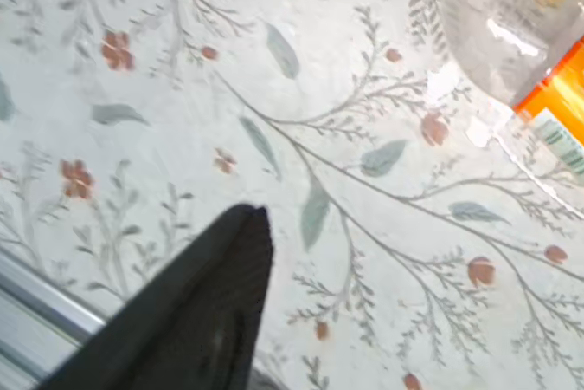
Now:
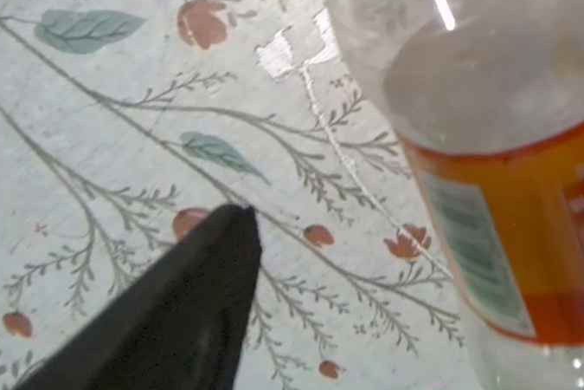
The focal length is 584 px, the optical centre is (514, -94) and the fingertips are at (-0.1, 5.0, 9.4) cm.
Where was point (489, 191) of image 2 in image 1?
[552, 108]
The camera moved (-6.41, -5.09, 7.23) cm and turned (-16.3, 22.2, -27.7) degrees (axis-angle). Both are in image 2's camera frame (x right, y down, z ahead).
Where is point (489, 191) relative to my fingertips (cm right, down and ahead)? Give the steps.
In image 1: (552, 108)
Lens distortion: small
With the camera's turn undone = (552, 108) rotated by (16.3, -22.2, 27.7) degrees = (268, -114)
Shift in y = -114 - 191 = -305 px
Pixels from centre = -114 - (-94) = -20 px
Depth = (focal length * move down - pixels from centre * move ahead) / shift = (584 * (-5.09) - (-20) * 7.23) / (-305) = (-2972.56 - (-144.6)) / (-305) = -2827.96 / (-305) = 9.3 cm
Right of the camera: about -0.4 cm
Down from the camera: about 4.2 cm
From the fingertips = (right, down, depth) - fingertips = (-0.4, 4.2, 9.3) - (-0.1, 5.0, 9.4) = (-0.3, -0.8, -0.1) cm
Between the fingers? yes
